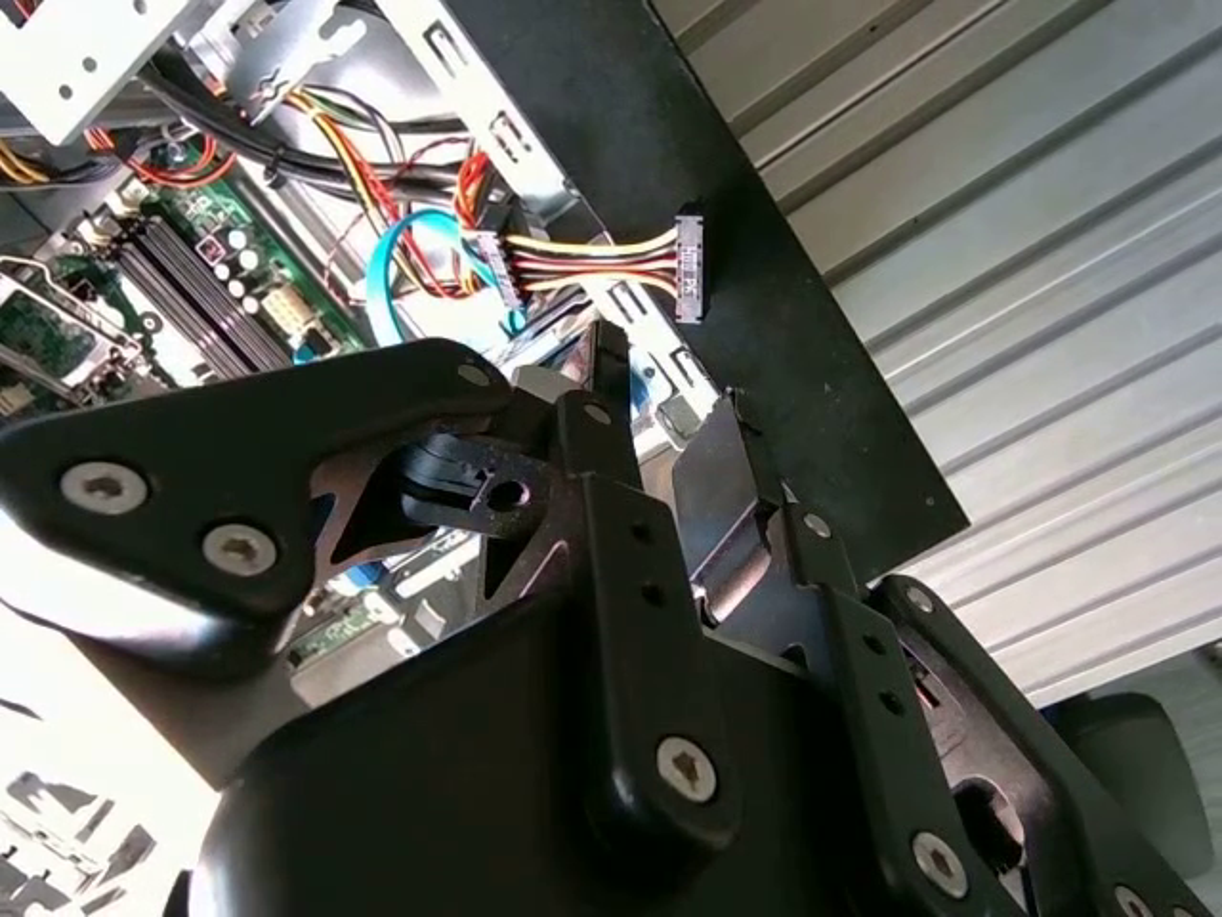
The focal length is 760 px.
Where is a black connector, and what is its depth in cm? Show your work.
Location: (690, 247)
Edge pixels: (691, 211), (691, 321)
Apparent size = 321 - 211 = 110 px
True size ≈ 2.4 cm
Depth = focal length · true size / apparent size = 760 · 2.4 / 110 = 16.6 cm
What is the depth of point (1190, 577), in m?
0.403
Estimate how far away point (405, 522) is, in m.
0.106
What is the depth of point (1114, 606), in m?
0.414
